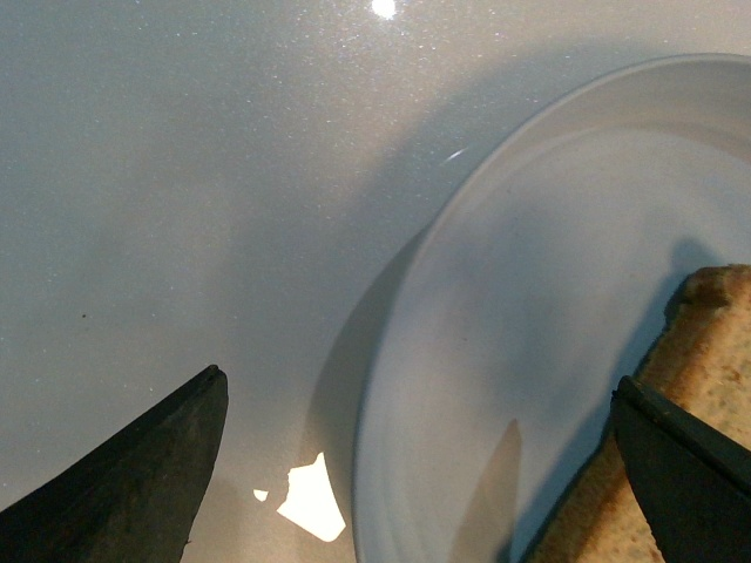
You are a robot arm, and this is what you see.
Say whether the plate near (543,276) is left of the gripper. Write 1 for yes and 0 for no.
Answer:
0
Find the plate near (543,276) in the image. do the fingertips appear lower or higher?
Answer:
lower
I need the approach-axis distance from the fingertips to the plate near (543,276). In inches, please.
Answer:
~1.5 in
